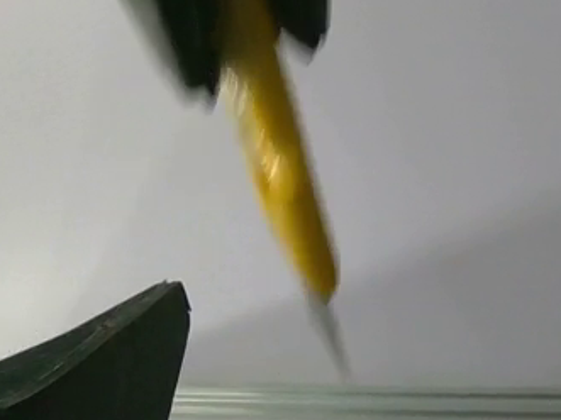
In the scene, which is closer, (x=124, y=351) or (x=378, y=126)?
(x=124, y=351)

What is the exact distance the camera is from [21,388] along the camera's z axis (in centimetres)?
9.1

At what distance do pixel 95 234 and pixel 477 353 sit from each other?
0.468 m

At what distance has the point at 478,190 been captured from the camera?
2.180 feet

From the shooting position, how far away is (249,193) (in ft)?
2.411

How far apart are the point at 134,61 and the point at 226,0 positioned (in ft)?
2.095

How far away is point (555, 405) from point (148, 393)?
71.2 centimetres

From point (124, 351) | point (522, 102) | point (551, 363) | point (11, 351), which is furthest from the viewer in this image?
point (11, 351)

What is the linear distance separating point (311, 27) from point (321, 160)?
600 mm

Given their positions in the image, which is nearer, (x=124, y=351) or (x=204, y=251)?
(x=124, y=351)

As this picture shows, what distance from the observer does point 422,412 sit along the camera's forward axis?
2.513 ft

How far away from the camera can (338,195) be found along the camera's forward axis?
0.709 meters

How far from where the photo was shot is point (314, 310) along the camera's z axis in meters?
0.780

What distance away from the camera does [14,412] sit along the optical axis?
8.5 centimetres

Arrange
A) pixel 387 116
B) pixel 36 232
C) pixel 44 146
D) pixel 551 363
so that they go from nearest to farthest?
pixel 387 116 < pixel 551 363 < pixel 44 146 < pixel 36 232

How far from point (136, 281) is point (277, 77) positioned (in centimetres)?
75.2

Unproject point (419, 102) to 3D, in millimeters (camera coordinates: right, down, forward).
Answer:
(138, -106, 643)

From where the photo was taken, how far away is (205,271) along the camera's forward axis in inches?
31.27

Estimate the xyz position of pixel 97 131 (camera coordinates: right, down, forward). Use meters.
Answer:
(-0.196, -0.086, 0.751)

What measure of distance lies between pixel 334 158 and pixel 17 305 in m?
0.471

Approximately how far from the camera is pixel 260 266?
77.1 cm

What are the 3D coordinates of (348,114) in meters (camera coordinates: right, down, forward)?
(0.070, -0.097, 0.668)

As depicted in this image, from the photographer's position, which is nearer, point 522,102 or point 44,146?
point 522,102
